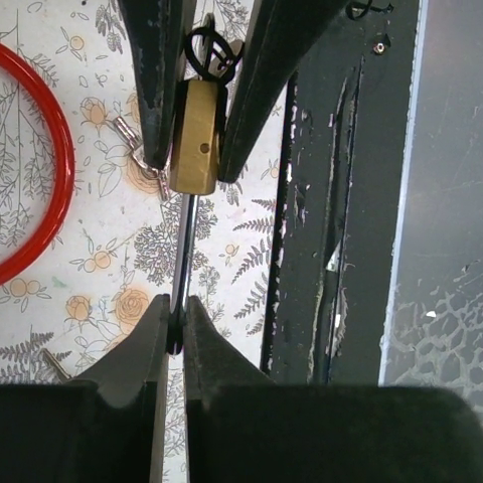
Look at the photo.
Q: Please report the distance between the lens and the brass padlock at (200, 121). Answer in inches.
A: The camera is 4.0 in from the brass padlock at (200, 121).
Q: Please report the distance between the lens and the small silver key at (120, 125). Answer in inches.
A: The camera is 12.1 in from the small silver key at (120, 125).
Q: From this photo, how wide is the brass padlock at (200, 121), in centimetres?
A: 1.1 cm wide.
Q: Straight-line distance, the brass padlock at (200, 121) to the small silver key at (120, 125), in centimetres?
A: Around 22.1 cm.
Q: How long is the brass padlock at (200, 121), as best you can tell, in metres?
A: around 0.026 m
